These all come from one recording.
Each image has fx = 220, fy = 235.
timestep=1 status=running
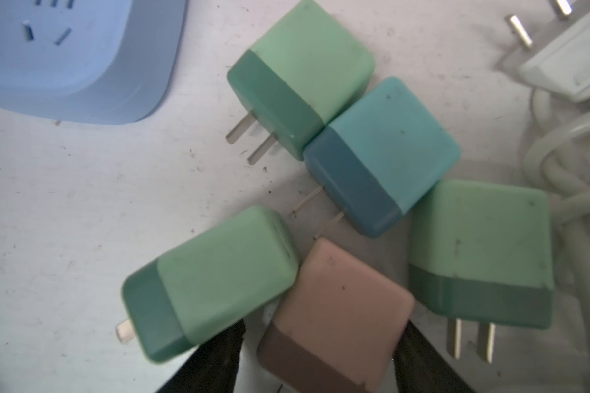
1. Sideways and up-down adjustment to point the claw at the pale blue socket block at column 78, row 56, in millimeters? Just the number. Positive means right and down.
-86, -93
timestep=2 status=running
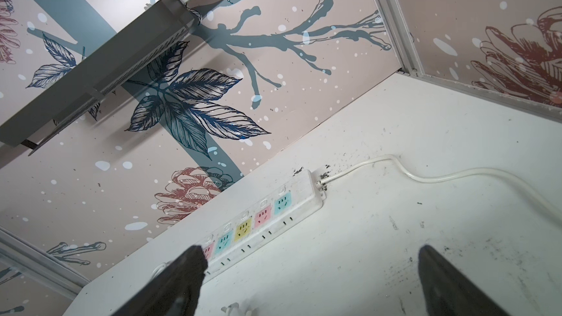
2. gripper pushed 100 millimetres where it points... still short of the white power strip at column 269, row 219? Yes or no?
yes
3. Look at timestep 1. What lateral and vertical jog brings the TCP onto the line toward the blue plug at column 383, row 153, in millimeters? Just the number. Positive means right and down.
25, -64
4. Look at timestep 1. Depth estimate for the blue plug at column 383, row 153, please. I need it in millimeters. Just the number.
79
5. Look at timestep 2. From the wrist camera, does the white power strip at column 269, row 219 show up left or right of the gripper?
left
